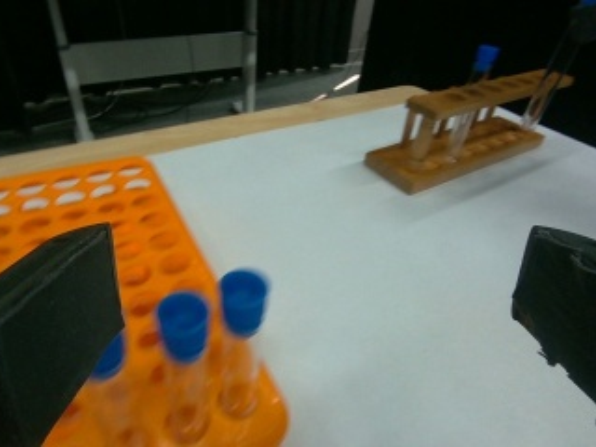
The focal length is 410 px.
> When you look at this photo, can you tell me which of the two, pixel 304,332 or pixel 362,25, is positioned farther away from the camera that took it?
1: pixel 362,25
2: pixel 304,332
1
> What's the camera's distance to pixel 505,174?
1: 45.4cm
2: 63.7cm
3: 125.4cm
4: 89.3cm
1
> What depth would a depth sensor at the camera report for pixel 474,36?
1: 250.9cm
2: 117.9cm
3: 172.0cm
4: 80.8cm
2
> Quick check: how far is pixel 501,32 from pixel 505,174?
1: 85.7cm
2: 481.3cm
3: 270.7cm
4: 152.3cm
1
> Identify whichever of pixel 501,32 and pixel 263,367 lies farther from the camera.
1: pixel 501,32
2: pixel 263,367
1
